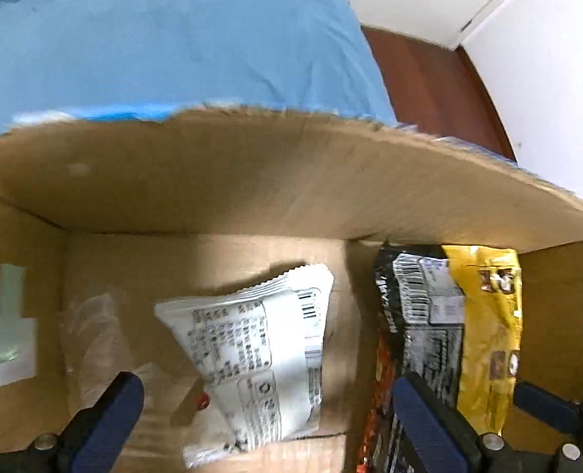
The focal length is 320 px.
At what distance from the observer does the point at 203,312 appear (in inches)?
4.61

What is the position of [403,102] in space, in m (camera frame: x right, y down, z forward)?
(0.476, -0.578, 1.210)

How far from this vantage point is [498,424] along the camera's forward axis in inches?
5.29

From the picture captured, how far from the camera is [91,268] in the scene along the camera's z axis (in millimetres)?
134

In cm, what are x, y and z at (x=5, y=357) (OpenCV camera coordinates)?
(-10.4, 4.0, 7.5)

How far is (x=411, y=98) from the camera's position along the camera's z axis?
1233 mm

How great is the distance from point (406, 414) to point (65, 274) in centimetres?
16.1

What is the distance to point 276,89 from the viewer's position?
55.7cm

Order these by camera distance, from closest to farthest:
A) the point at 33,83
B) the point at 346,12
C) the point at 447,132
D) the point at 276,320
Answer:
1. the point at 276,320
2. the point at 33,83
3. the point at 346,12
4. the point at 447,132

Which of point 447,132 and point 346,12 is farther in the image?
point 447,132

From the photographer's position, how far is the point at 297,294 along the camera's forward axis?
0.129 metres

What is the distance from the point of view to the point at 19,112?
1.416ft

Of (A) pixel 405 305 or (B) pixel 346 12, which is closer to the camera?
(A) pixel 405 305

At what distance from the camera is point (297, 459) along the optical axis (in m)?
0.138

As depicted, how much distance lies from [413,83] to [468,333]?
1.435m

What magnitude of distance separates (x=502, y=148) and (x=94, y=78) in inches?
67.73

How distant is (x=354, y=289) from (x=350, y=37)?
2.404 feet

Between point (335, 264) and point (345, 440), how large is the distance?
0.319ft

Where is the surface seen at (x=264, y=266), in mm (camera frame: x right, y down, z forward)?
(-13, 14, 155)

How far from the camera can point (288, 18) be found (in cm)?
62.9

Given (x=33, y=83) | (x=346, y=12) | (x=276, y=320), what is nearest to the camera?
(x=276, y=320)

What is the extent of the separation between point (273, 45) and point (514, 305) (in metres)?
0.644

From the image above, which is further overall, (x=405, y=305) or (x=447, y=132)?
(x=447, y=132)
